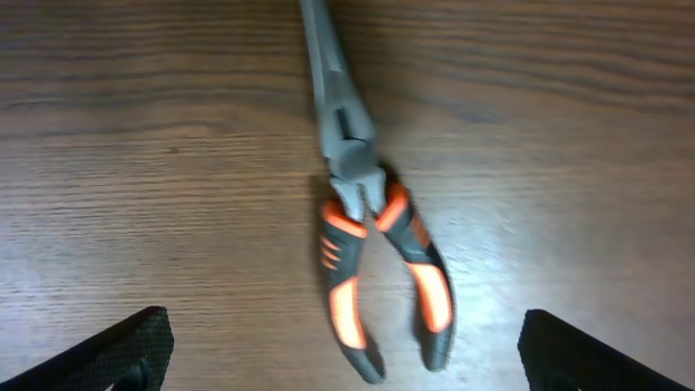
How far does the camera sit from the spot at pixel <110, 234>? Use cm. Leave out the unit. 14.7
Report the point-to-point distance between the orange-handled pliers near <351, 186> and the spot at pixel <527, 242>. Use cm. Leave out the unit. 8.6
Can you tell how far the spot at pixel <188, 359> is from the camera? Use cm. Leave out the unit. 17.5
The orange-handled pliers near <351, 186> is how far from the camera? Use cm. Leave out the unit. 13.0
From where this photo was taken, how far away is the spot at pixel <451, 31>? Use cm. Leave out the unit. 12.4
